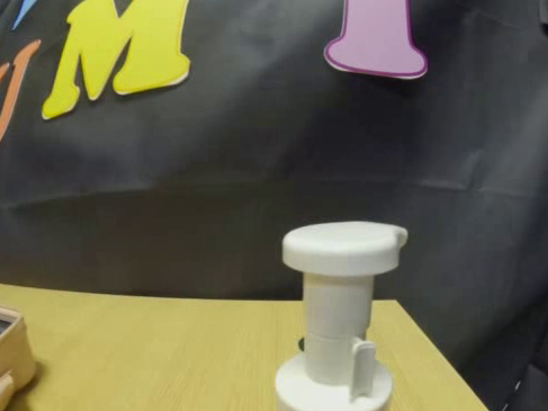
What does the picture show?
A white plastic object with a wide round top stands on a light wooden table in front of a black backdrop with colorful letters.
What is the range offset of pixel (267, 378) behind pixel (347, 264)? Roughly is fine.
0.27 m
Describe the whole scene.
A light wood tabletop holds a white plastic object with a narrow middle and a wider top and base, and part of a beige item shows at the left edge. Behind the table hangs a dark, slightly creased backdrop. Colorful cut-out letters, including yellow and purple ones, are on it and partly cut off by the top of the frame.
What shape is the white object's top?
It is round and flat, like a disc, with a small lip on one side.
Let me know the depth of the point at (333, 408). Roughly is fine.
0.09 m
Camera distance of pixel (442, 240)? Roughly is fine.
0.63 m
